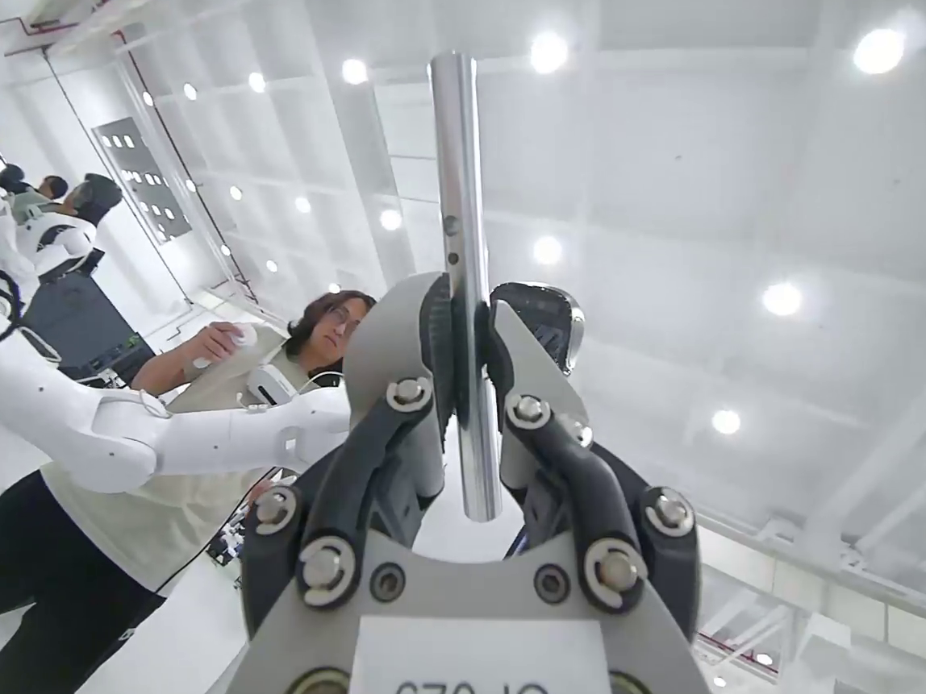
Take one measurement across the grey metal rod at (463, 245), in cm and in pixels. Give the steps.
Real size: about 15.3 cm
Edges: (451, 53), (481, 520)
Size in the image = sqrt((481 - 451)^2 + (520 - 53)^2) = 468 px
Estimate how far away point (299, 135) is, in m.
4.552
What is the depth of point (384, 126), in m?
4.128
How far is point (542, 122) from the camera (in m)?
3.291
